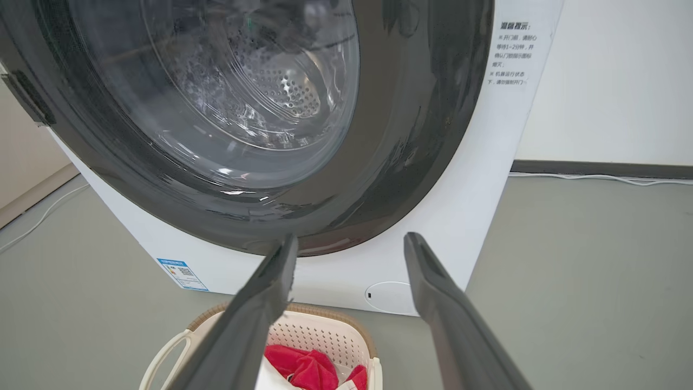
distance point (x=156, y=328) and point (x=477, y=81)
(in m)
0.691 metres
Which has the lower depth value, point (x=175, y=103) or point (x=156, y=328)?
Point (x=175, y=103)
I want to know how far point (x=64, y=245) is from the camera. (in m)
0.748 metres
